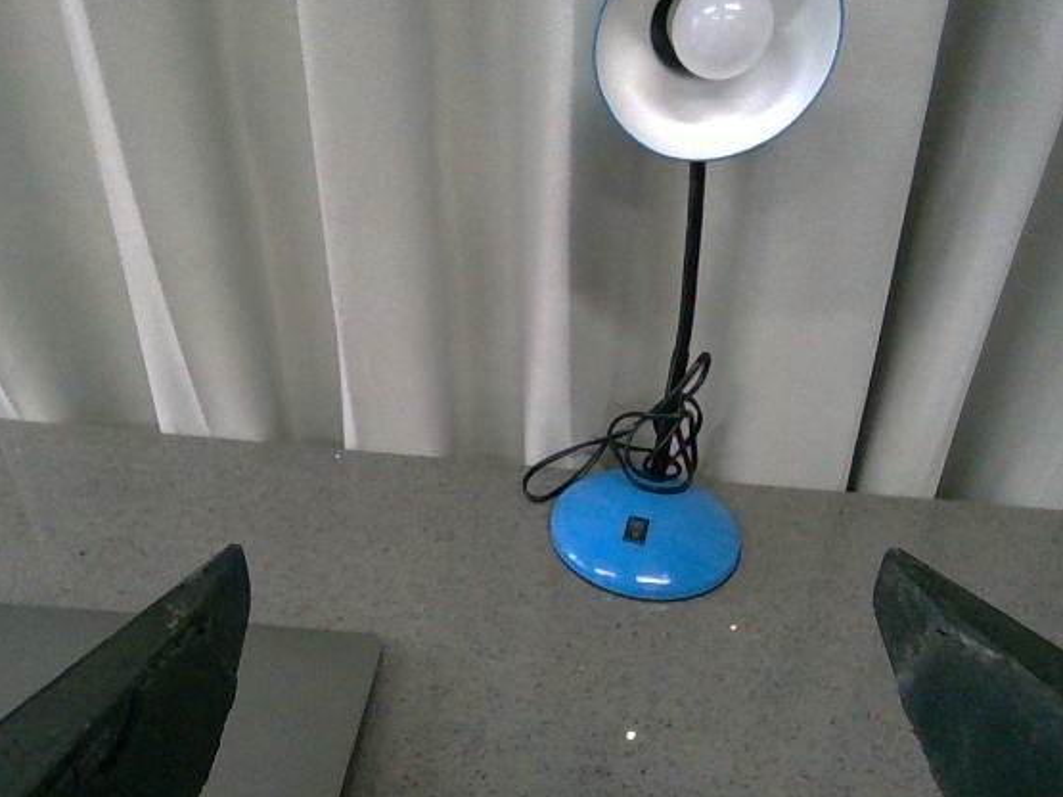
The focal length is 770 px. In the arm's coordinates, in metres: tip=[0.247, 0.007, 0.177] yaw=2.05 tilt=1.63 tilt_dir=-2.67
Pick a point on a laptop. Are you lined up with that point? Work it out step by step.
Laptop: at (284, 721)
Going straight down, the gripper lands: below the picture
Gap right in the picture ~ -0.125 m
Gap up in the picture ~ 0.218 m
Picture right, in the arm's axes = (cos(yaw), sin(yaw)) = (cos(2.05), sin(2.05)) = (-0.461, 0.887)
Picture up, in the arm's axes = (-sin(yaw), cos(yaw)) = (-0.887, -0.461)
Move = gap right * picture right + gap up * picture up = -0.125 * (-0.461, 0.887) + 0.218 * (-0.887, -0.461) = (-0.136, -0.211) m
New position = tip + move = (0.247, 0.007) + (-0.136, -0.211) = (0.111, -0.204) m
Length of the move = sqrt((-0.136)**2 + (-0.211)**2) = 0.251 m
Lined up (within 0.02 m)? 0.251 >= 0.02, so no
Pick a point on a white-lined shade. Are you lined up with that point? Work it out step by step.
White-lined shade: at (715, 115)
Going straight down, the gripper lands: below the picture
Gap right in the picture ~ 0.113 m
Gap up in the picture ~ 0.343 m
Picture right, in the arm's axes = (cos(yaw), sin(yaw)) = (cos(2.05), sin(2.05)) = (-0.461, 0.887)
Picture up, in the arm's axes = (-sin(yaw), cos(yaw)) = (-0.887, -0.461)
Move = gap right * picture right + gap up * picture up = 0.113 * (-0.461, 0.887) + 0.343 * (-0.887, -0.461) = (-0.356, -0.058) m
New position = tip + move = (0.247, 0.007) + (-0.356, -0.058) = (-0.109, -0.051) m
Length of the move = sqrt((-0.356)**2 + (-0.058)**2) = 0.361 m
Lined up (within 0.02 m)? 0.361 >= 0.02, so no
